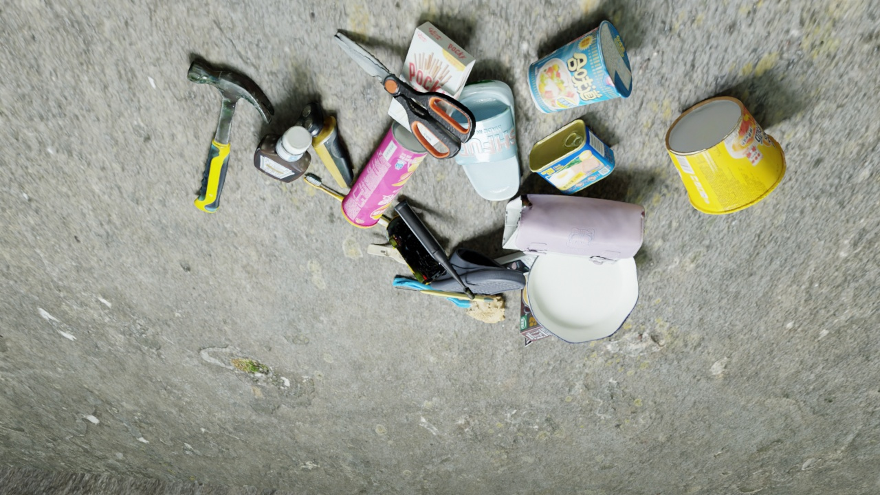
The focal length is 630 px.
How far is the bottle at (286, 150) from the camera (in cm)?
94.5
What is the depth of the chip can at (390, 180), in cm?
100.5
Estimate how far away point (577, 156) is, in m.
0.92
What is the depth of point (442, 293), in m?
1.24
